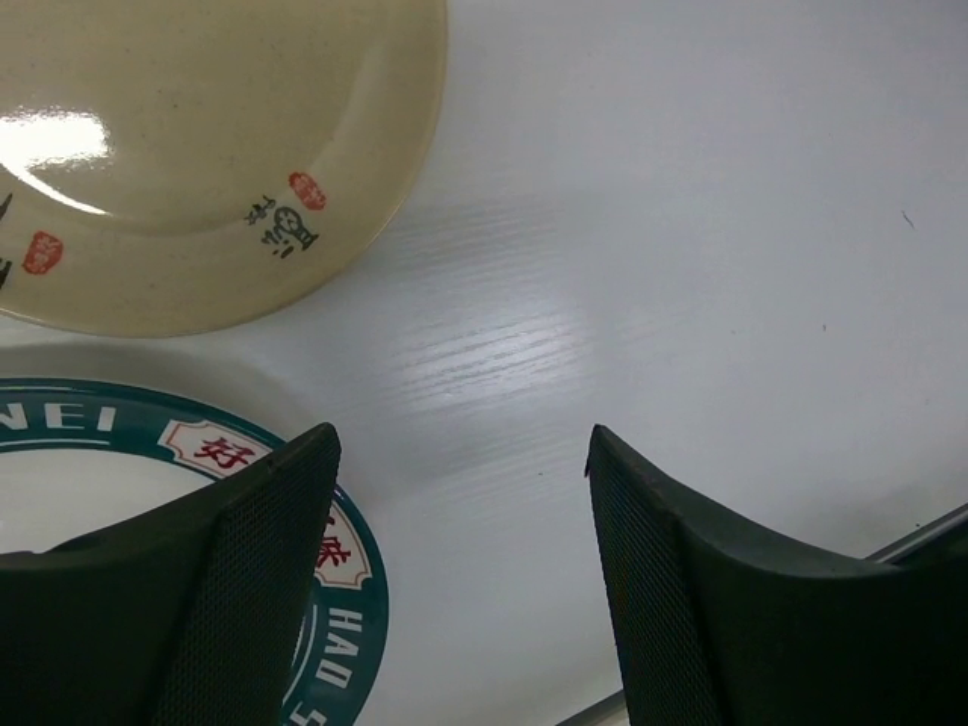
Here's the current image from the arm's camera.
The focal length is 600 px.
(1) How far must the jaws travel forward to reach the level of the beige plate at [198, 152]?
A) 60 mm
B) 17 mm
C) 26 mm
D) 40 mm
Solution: A
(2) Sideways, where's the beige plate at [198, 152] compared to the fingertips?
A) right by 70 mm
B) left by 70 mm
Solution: B
